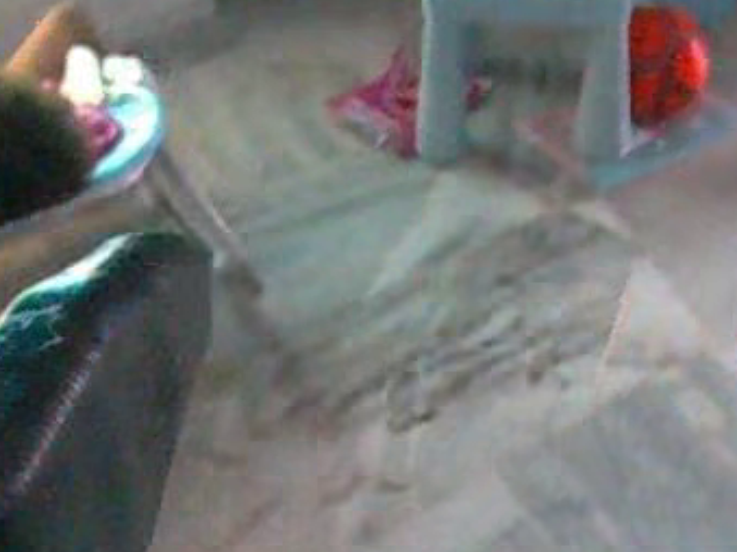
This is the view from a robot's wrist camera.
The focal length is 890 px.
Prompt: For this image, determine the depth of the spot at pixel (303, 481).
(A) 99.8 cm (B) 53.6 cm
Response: (A) 99.8 cm

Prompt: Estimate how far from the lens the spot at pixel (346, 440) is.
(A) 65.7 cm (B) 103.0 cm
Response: (B) 103.0 cm

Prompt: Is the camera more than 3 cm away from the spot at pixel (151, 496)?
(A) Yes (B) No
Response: (A) Yes

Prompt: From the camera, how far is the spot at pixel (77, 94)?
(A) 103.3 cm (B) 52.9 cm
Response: (A) 103.3 cm

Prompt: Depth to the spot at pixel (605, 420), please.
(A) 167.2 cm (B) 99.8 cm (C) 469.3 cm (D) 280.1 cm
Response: (B) 99.8 cm

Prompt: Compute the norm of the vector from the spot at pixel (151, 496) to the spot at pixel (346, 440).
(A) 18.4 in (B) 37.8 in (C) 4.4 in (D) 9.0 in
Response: (B) 37.8 in

